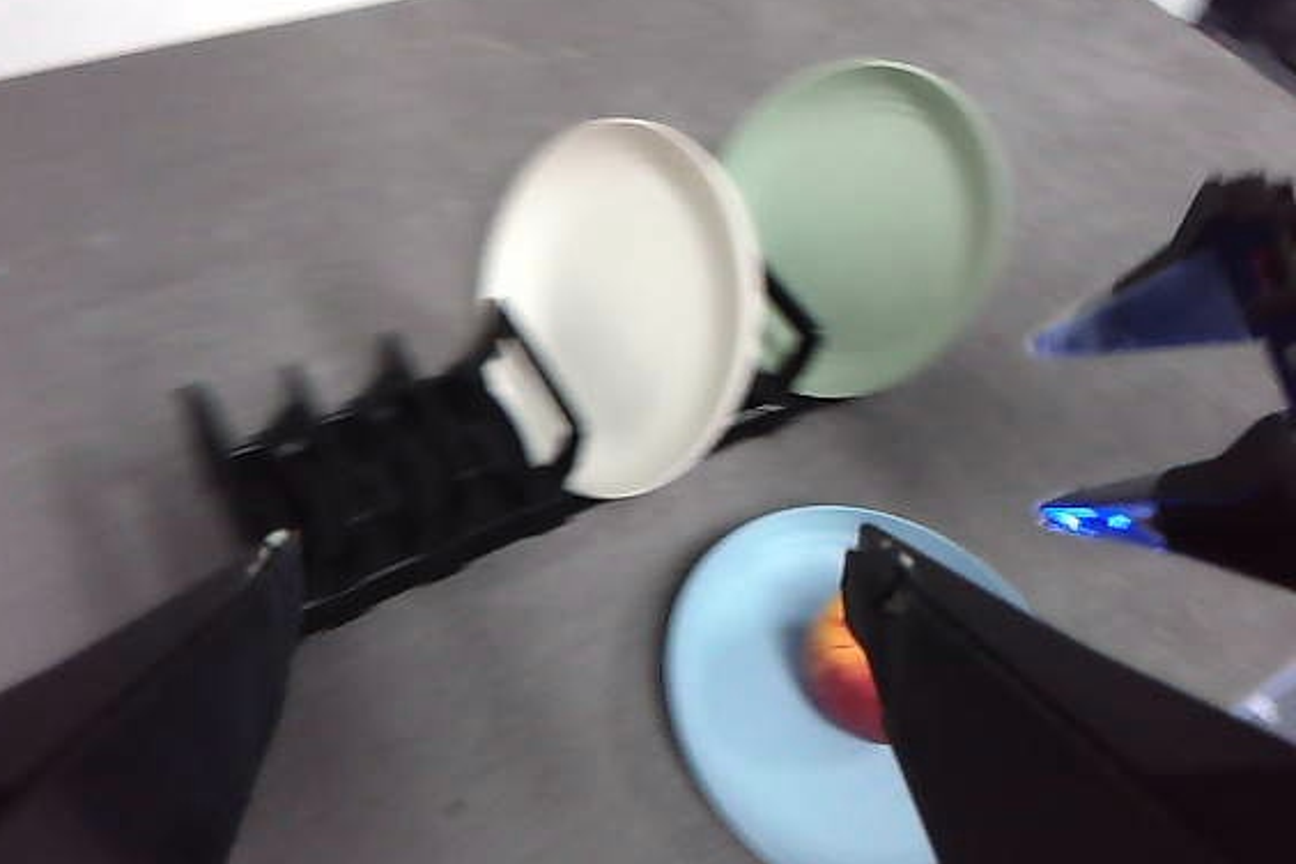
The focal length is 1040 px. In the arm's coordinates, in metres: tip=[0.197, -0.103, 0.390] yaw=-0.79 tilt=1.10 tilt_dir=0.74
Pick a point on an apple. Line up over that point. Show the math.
Apple: pixel (839, 674)
Spot straight below the gripper: below the picture
Offset right in the picture ≈ 0.149 m
Offset up in the picture ≈ 0.148 m
Picture right, in the arm's axes = (cos(yaw), sin(yaw)) = (cos(-0.79), sin(-0.79)) = (0.704, -0.710)
Picture up, in the arm's axes = (-sin(yaw), cos(yaw)) = (0.710, 0.704)
Move = offset right * picture right + offset up * picture up = 0.149 * (0.704, -0.710) + 0.148 * (0.710, 0.704) = (0.210, -0.002) m
Target = tip + move = (0.197, -0.103) + (0.210, -0.002) = (0.407, -0.105) m
Length of the move = sqrt(0.210^2 + (-0.002)^2) = 0.210 m
Lined up before the move (within 0.02 m)? 0.210 >= 0.02, so no
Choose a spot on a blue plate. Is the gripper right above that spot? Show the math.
Blue plate: pixel (807, 793)
Spot straight below the gripper: below the picture
Offset right in the picture ≈ 0.137 m
Offset up in the picture ≈ 0.109 m
Picture right, in the arm's axes = (cos(yaw), sin(yaw)) = (cos(-0.79), sin(-0.79)) = (0.704, -0.710)
Picture up, in the arm's axes = (-sin(yaw), cos(yaw)) = (0.710, 0.704)
Move = offset right * picture right + offset up * picture up = 0.137 * (0.704, -0.710) + 0.109 * (0.710, 0.704) = (0.174, -0.021) m
Target = tip + move = (0.197, -0.103) + (0.174, -0.021) = (0.371, -0.124) m
Length of the move = sqrt(0.174^2 + (-0.021)^2) = 0.175 m
Lined up (within 0.02 m)? 0.175 >= 0.02, so no
